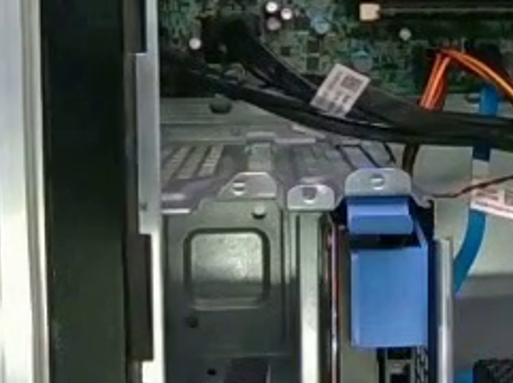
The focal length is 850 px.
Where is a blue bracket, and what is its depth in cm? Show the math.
Location: (390, 247)
Edges: (387, 198), (387, 347)
Size in pixels = 347 - 198 = 149 px
Actual size ≈ 4.0 cm
Depth = focal length · actual size / size in pixels = 850 · 4.0 / 149 = 22.8 cm
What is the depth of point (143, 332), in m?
0.208
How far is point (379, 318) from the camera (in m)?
0.224
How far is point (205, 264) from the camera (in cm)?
37.4
